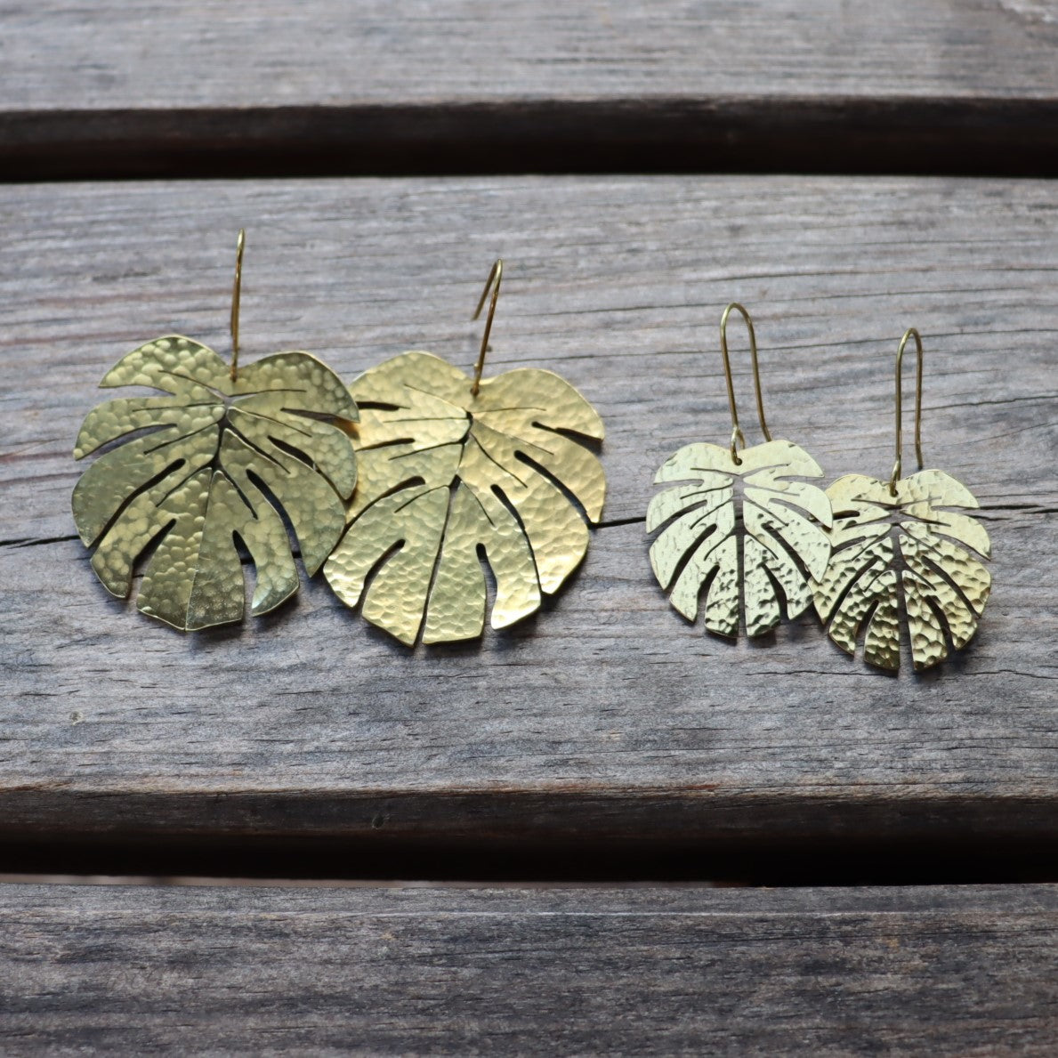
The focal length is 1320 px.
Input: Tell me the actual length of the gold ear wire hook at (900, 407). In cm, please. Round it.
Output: About 3 cm.
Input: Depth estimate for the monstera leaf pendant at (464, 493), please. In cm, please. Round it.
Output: About 24 cm.
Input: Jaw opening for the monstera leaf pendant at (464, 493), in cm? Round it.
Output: About 4 cm.
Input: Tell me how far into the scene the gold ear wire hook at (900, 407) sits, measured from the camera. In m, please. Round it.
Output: About 0.24 m.
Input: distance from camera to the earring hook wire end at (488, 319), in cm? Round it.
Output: About 24 cm.
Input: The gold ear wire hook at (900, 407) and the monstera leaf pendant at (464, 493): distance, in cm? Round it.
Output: About 8 cm.
